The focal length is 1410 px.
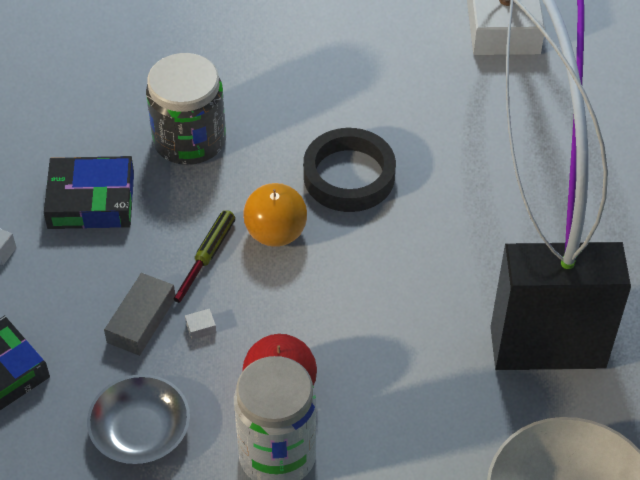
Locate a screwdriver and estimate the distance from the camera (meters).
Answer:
(207, 250), 1.485 meters

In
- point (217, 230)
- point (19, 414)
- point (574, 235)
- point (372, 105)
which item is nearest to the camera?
point (574, 235)

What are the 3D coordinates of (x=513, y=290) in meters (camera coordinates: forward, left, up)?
(1.303, -0.179, -0.047)

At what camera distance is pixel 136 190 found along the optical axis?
5.104ft

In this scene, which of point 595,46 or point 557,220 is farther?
point 595,46

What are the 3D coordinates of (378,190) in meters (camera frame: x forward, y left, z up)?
(1.525, -0.063, 0.054)

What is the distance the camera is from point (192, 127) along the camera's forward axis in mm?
1523

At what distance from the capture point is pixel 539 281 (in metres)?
1.30

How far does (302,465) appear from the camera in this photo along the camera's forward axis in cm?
131.4

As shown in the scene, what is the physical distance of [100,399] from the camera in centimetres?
137.3

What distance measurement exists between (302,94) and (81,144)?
10.29 inches

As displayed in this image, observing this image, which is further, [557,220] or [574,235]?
[557,220]

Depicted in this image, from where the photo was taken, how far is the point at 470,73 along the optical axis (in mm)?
1665

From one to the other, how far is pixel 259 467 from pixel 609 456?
1.088 feet

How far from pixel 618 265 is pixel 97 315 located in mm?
529

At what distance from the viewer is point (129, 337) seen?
4.620 feet

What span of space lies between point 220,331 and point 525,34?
0.52 meters

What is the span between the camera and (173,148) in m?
1.55
